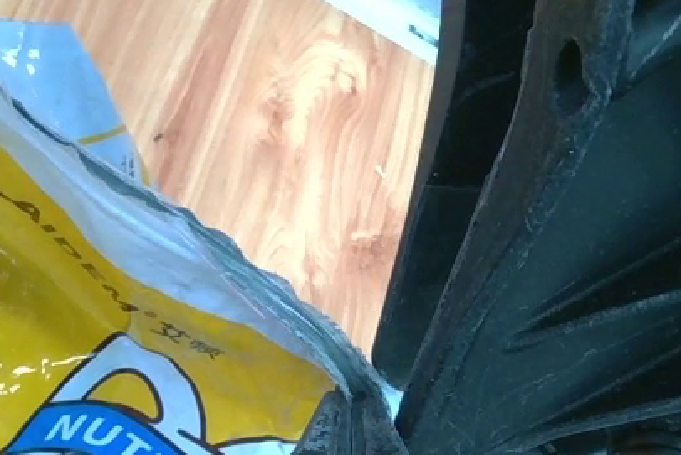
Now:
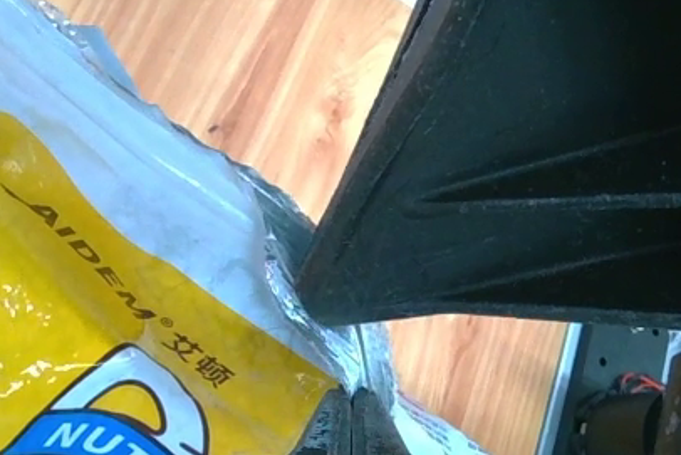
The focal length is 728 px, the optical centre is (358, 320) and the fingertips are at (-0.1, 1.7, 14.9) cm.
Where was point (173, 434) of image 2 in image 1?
[170, 421]
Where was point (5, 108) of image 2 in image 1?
out of view
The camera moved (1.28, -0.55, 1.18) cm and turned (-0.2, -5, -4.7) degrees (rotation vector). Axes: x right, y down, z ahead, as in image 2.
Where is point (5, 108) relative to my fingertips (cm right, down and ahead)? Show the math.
In image 1: out of view, so can't triangulate
Depth ≈ 13.1 cm
Right of the camera = (x - centre x) · depth / focal length = (5 - 358) · 13.1 / 728 = -6.4 cm
Down from the camera = (y - centre y) · depth / focal length = (108 - 320) · 13.1 / 728 = -3.8 cm
From the fingertips = (right, down, depth) - fingertips = (-6.4, -3.8, 13.1) - (-0.1, 1.7, 14.9) = (-6.3, -5.5, -1.8) cm
Between the fingers? no
